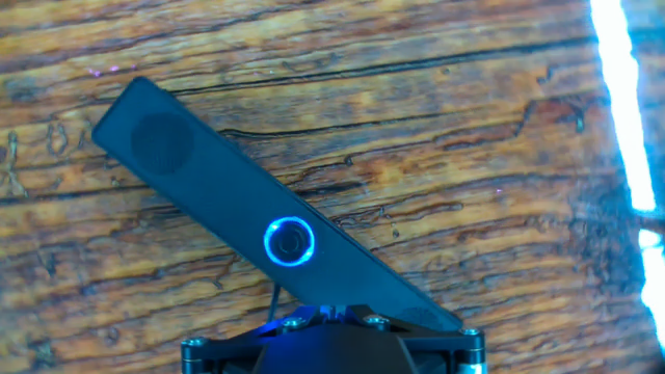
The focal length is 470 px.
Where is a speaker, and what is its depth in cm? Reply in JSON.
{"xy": [149, 133], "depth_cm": 33.3}
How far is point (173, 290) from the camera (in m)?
0.398
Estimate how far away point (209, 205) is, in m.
0.336
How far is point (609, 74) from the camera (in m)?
0.385
